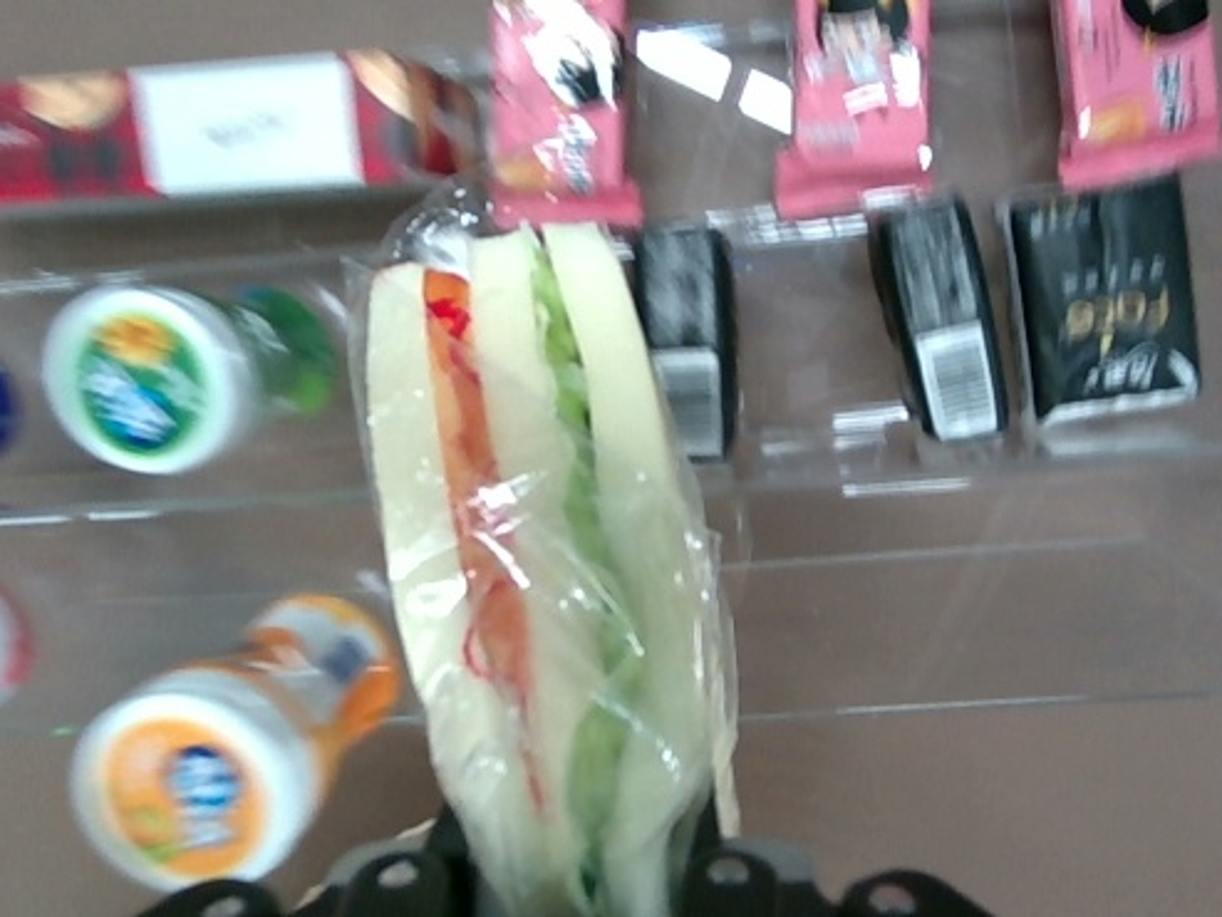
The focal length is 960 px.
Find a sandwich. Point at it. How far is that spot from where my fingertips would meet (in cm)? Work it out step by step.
Where the fingertips would meet: at (595, 790), depth ≈ 15.5 cm
Sandwich: at (549, 610), depth ≈ 12.4 cm
Forward = object depth - fingertip depth = 12.4 - 15.5 = -3.1 cm
Right of the fingertips ≈ -0.4 cm
Down from the fingertips ≈ -3.4 cm
Total distance = √(forward² + right² + down²) = √((-3.1)² + (-0.4)² + (-3.4)²) = 4.6 cm
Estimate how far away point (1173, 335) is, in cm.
29.8
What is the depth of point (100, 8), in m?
0.429
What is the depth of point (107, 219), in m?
0.423
